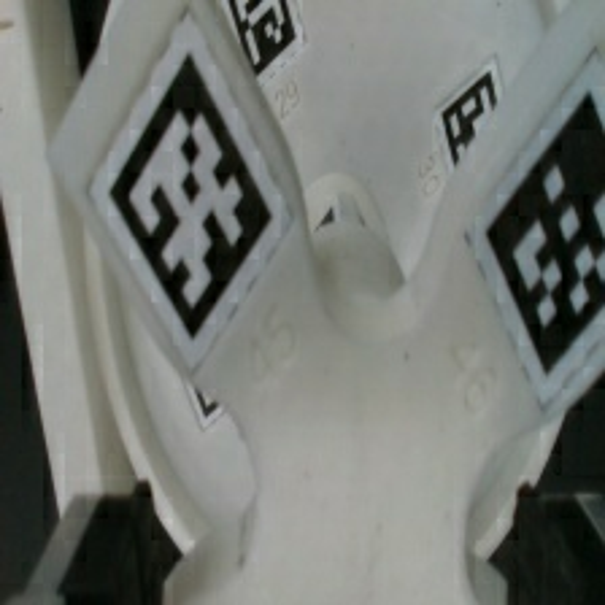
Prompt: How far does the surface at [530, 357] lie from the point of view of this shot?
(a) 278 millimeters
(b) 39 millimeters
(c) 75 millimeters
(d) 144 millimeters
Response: (c)

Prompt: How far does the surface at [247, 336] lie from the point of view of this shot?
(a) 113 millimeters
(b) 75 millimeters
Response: (b)

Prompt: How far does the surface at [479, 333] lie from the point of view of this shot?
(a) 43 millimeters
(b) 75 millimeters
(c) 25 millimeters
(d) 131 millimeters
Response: (b)

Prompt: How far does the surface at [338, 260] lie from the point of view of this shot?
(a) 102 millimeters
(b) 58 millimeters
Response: (a)

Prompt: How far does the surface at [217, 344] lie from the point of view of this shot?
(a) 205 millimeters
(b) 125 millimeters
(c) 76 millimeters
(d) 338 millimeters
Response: (c)

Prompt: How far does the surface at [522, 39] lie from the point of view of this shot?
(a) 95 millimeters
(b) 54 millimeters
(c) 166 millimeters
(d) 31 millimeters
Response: (c)

